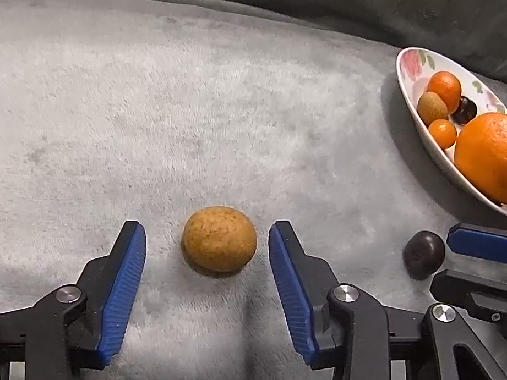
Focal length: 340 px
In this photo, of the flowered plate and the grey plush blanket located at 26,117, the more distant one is the flowered plate.
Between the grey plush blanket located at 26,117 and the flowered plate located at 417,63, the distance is 29.9 centimetres.
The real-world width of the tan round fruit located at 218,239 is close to 2.9 centimetres.
